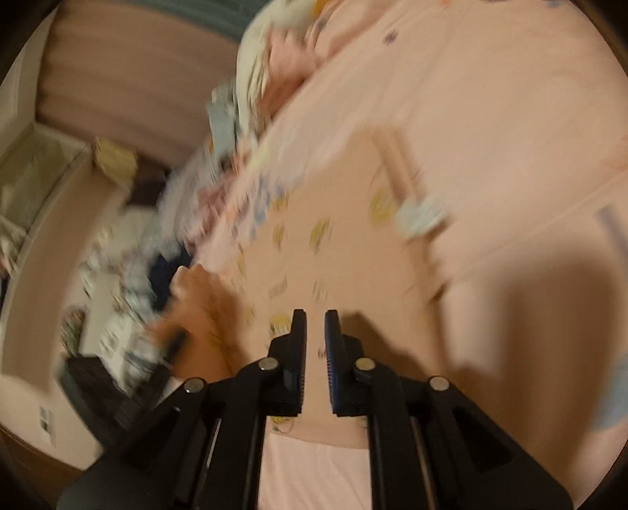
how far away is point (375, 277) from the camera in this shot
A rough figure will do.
I'd estimate 5 in.
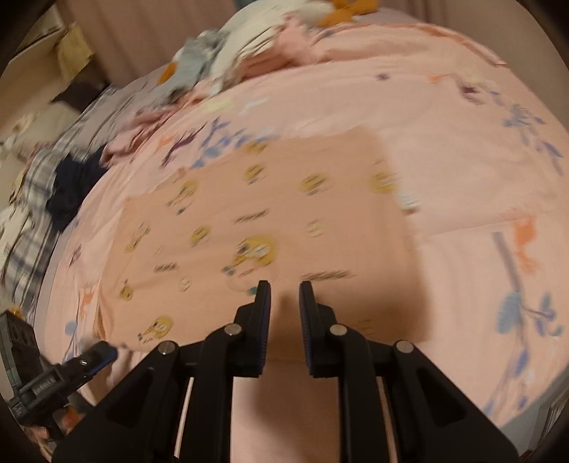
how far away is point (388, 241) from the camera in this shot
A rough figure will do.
I'd estimate 6 in.
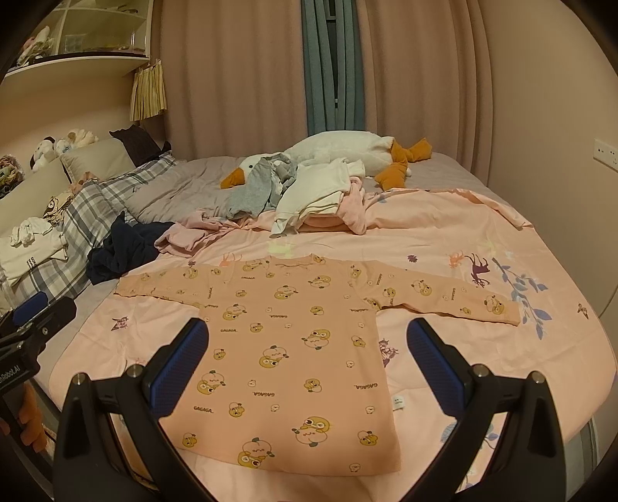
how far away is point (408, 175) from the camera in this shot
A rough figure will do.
I'd estimate 36 in.
